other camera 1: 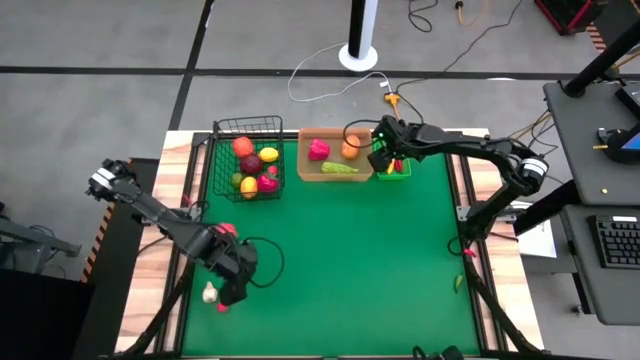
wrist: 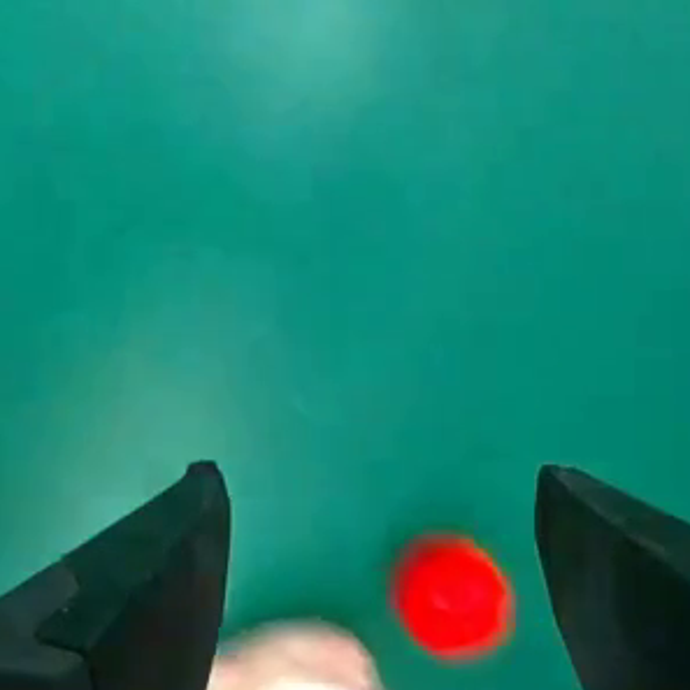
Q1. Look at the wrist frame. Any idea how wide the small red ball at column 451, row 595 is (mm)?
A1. roughly 34 millimeters

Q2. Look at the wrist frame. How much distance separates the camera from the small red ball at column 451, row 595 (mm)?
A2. roughly 209 millimeters

